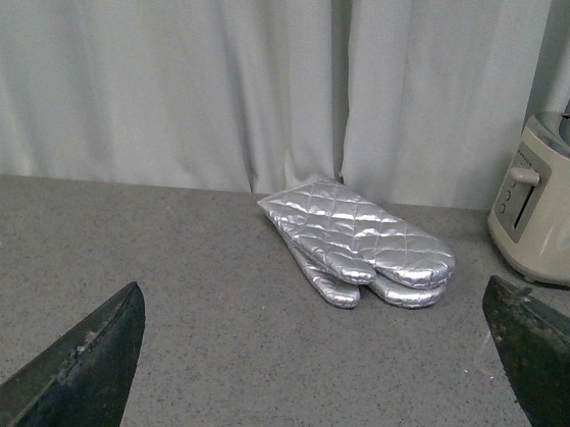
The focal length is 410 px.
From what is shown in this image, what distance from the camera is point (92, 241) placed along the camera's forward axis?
1.875ft

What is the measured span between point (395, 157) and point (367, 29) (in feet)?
0.673

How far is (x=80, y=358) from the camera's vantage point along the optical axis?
0.229 ft

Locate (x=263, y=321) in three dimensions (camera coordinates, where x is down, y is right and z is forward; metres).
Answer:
(0.124, -0.025, 0.464)

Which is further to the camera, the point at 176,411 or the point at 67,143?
the point at 67,143

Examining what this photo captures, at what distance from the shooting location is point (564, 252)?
19.69 inches

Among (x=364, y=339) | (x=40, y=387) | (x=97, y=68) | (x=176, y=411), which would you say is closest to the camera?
(x=40, y=387)

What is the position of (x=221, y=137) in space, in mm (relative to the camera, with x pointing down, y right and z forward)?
(-124, -103, 659)

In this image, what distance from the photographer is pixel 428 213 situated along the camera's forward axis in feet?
2.231

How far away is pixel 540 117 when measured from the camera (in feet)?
1.774

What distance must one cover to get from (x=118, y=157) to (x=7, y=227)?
0.202 m

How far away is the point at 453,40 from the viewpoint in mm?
554

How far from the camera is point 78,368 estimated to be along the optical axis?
0.225ft

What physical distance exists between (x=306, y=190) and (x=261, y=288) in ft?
0.658

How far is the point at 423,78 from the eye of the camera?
0.586m

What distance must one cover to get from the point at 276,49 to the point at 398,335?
1.375ft

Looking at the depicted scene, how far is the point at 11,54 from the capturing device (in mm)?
603

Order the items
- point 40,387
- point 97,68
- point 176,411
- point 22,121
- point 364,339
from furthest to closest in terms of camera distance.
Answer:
point 22,121
point 97,68
point 364,339
point 176,411
point 40,387

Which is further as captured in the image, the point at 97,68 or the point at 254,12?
the point at 97,68

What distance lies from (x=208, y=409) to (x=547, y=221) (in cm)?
44.0

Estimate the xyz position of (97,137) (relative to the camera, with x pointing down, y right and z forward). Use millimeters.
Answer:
(-129, -318, 677)

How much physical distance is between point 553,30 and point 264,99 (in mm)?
403

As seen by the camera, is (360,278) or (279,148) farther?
(279,148)
